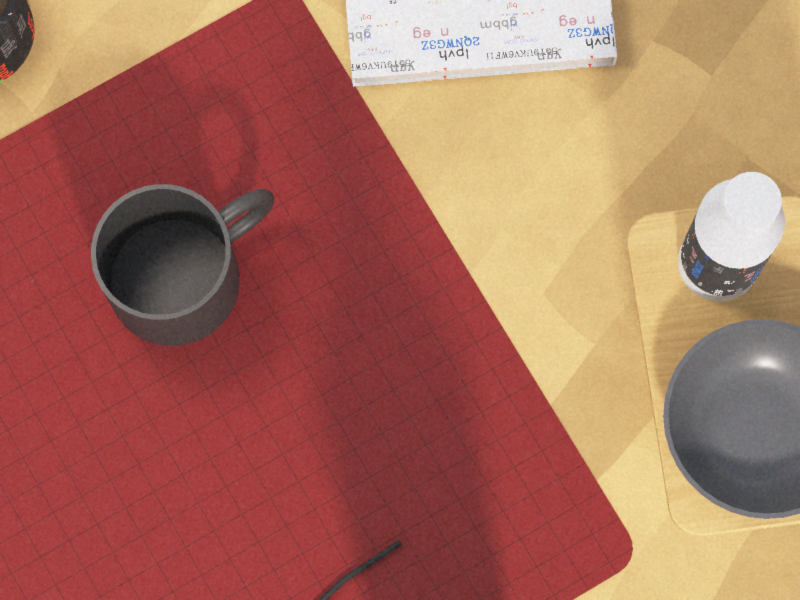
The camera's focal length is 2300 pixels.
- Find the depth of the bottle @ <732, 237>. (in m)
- ~1.21 m.
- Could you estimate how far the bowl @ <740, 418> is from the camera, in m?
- ~1.30 m.
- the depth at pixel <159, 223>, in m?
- ~1.45 m.
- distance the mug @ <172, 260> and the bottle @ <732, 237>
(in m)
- ~0.40 m.
